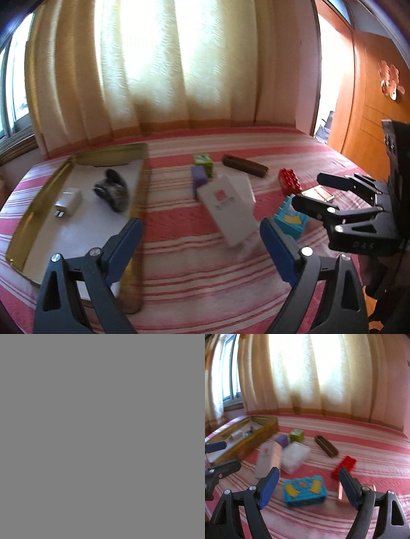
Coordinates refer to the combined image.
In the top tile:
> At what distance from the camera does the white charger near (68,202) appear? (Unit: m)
0.179m
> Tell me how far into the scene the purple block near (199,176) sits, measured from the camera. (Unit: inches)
8.7in
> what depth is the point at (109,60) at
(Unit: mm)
283mm
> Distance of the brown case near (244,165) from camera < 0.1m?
nope
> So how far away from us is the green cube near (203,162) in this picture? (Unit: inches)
10.7in
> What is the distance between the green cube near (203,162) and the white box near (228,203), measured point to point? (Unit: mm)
118mm
